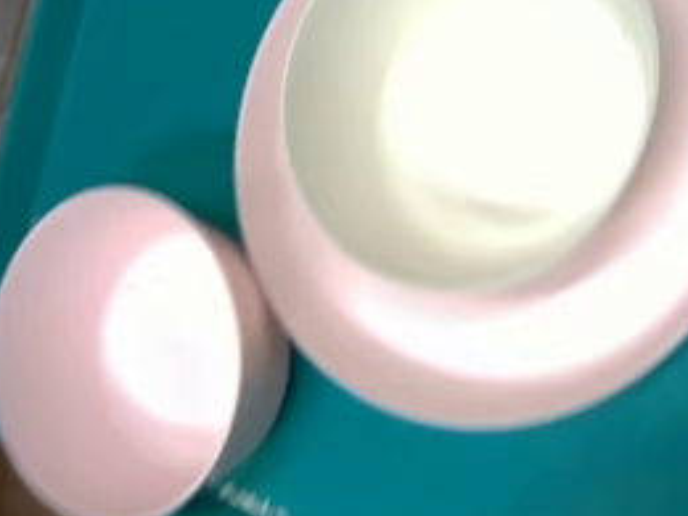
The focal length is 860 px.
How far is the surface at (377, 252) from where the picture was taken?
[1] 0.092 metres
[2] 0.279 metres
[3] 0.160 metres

[2]

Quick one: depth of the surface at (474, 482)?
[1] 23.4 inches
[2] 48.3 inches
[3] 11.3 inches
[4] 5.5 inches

[3]

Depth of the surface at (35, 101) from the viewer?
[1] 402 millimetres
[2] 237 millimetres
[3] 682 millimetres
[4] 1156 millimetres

[1]

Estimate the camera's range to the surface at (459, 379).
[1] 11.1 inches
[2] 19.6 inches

[1]

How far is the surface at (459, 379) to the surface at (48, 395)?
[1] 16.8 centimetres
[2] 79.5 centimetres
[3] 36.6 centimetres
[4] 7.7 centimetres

[1]

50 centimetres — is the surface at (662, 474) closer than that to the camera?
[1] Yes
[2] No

[1]

